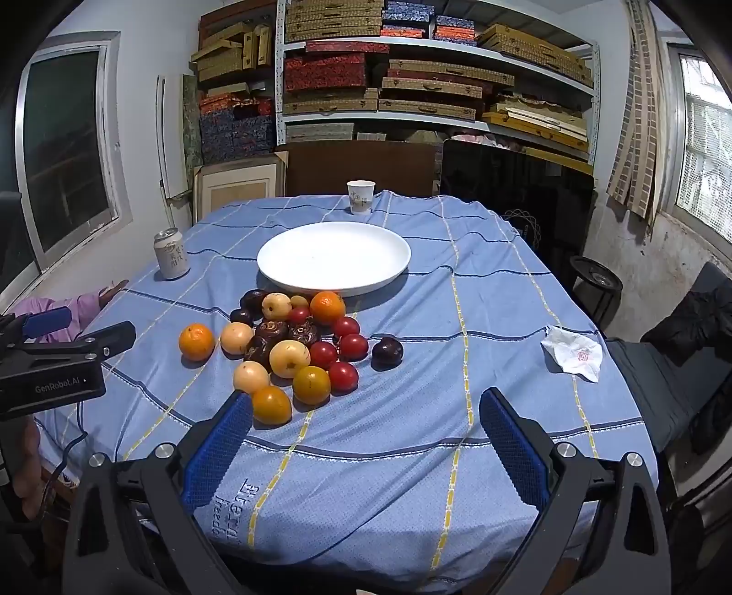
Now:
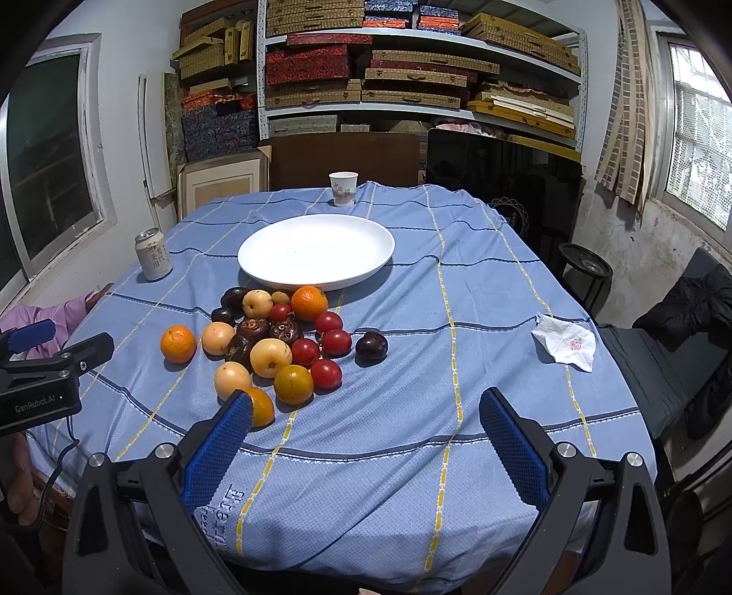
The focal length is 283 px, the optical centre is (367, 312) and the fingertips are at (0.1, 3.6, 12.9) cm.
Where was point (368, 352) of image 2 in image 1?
[384, 356]
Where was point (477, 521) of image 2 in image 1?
[484, 521]
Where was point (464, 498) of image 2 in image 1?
[472, 498]
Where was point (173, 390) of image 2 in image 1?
[190, 387]
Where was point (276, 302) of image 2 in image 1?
[295, 305]
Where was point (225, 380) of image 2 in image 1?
[244, 378]
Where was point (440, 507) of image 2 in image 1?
[450, 506]
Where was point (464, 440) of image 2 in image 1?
[473, 444]
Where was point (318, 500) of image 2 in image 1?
[332, 497]
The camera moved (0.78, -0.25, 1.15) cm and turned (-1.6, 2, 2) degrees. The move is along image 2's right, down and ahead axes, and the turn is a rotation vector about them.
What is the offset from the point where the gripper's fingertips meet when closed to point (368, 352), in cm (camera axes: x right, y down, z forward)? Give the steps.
Same point in image 1: (384, 356)
Lens distortion: small
Without the rotation = (384, 356) rotated by (1.6, -2, -2) degrees = (375, 347)
Shift in x = 375 − 368 = 7 px, too small to triangulate
Estimated depth ≈ 28.8 cm
Right of the camera = (x − centre x) × depth ÷ focal length = (368 − 367) × 28.8 ÷ 283 = 0.1 cm
Down from the camera = (y − centre y) × depth ÷ focal length = (352 − 312) × 28.8 ÷ 283 = 4.1 cm
From the fingertips = (right, down, depth) − fingertips = (0.1, 4.1, 28.8) − (0.1, 3.6, 12.9) = (0.0, 0.5, 15.9) cm
Between the fingers? no
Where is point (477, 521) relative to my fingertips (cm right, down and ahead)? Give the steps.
Same point in image 1: (484, 521)
Lens distortion: noticeable, but triangulation still works here
Without the rotation = (484, 521) rotated by (1.6, -2, -2) degrees = (477, 502)
Shift in y = 502 − 521 = -19 px
Pixels from centre = 502 − 312 = 190 px
Depth = (focal length × move down − pixels from centre × move ahead) ÷ shift = (283 × (-0.25) − 190 × 1.15) ÷ (-19) = (-70.75 − 218.5) ÷ (-19) = -289.25 ÷ (-19) = 15.2 cm
Right of the camera ≈ 8.0 cm
Down from the camera ≈ 15.3 cm
From the fingertips = (right, down, depth) − fingertips = (8.0, 15.3, 15.2) − (0.1, 3.6, 12.9) = (7.9, 11.7, 2.3) cm
Between the fingers? no
